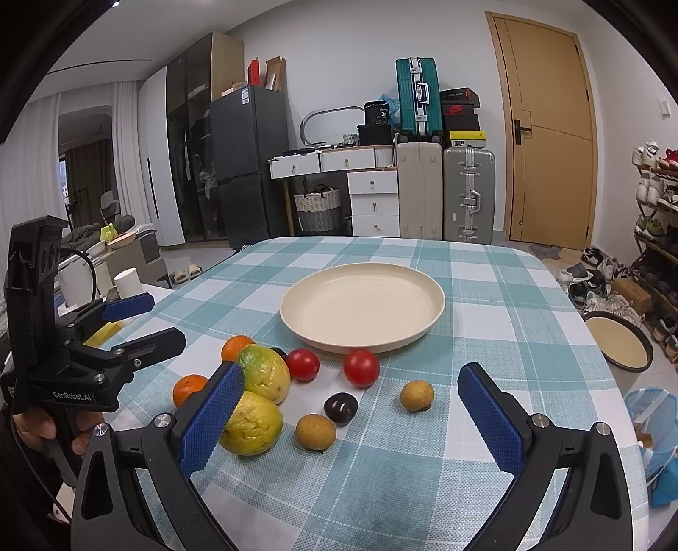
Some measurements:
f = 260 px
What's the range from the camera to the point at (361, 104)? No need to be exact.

1.9m

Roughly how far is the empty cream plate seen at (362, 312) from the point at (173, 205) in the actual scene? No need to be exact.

3.5m

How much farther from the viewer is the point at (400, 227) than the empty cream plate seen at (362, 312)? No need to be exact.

1.6m

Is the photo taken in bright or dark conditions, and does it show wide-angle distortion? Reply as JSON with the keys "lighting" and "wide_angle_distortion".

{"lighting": "bright", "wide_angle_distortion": true}

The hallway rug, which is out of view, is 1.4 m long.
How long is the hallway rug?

1.4 m

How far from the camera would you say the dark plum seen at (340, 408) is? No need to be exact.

0.2m

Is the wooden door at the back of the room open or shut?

Shut

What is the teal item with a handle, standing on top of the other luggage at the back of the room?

A suitcase

